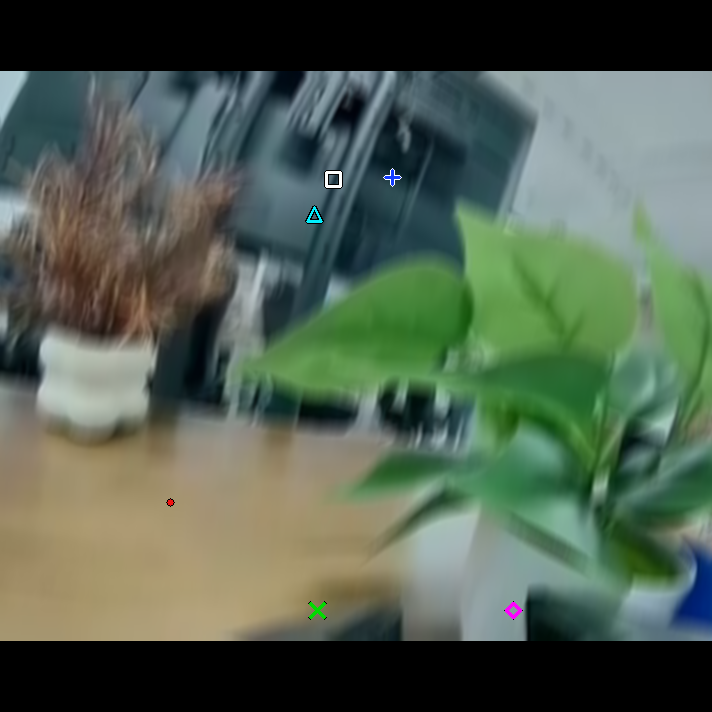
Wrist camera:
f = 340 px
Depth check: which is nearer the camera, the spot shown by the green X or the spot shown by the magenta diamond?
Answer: the spot shown by the magenta diamond
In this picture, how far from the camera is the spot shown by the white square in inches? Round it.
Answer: 25 inches
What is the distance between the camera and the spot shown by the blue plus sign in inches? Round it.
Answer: 30 inches
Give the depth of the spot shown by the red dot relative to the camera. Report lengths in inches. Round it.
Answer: 9 inches
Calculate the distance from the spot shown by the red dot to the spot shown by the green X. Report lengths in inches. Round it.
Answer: 5 inches
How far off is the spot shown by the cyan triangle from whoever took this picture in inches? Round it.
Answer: 27 inches
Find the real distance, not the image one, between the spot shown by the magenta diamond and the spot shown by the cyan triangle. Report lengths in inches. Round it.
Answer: 28 inches
